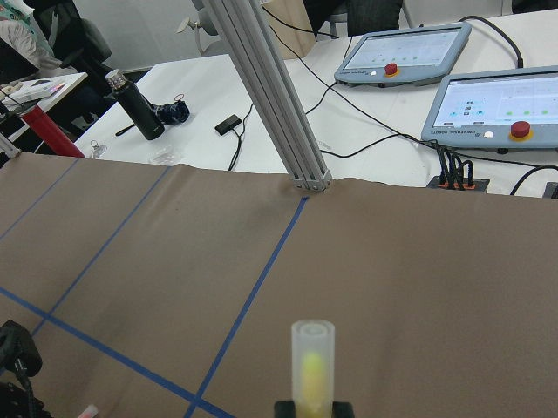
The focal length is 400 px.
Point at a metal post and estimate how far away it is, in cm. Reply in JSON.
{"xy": [239, 19], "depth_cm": 49.0}
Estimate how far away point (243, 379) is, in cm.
51.7
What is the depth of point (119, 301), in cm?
70.4
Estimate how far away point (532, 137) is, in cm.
68.4
